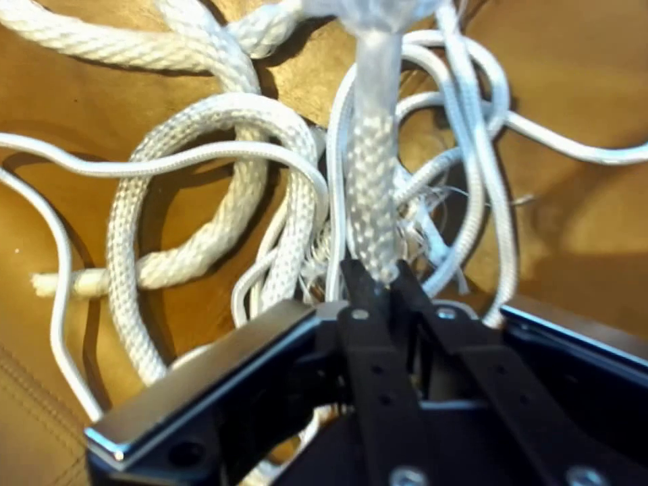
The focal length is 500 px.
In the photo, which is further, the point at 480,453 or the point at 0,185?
the point at 0,185

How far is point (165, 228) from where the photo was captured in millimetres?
260

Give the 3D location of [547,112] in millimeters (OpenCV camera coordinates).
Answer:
(97, -57, 223)

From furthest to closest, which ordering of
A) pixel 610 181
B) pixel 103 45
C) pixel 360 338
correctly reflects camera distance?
1. pixel 103 45
2. pixel 610 181
3. pixel 360 338

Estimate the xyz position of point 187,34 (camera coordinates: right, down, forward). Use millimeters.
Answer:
(-67, -102, 238)

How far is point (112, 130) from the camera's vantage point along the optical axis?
264 millimetres

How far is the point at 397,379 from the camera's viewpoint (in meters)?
0.095

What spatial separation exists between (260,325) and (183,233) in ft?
0.500

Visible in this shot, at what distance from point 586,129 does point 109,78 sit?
0.235 m

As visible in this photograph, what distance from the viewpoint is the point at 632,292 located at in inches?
8.65

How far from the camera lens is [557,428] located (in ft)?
0.269

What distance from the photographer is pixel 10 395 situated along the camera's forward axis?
0.827 feet

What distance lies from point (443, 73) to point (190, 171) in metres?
0.132

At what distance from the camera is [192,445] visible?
87mm

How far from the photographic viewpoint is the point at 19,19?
9.94 inches

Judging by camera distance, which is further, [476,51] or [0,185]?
[0,185]

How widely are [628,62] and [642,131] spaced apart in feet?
0.096
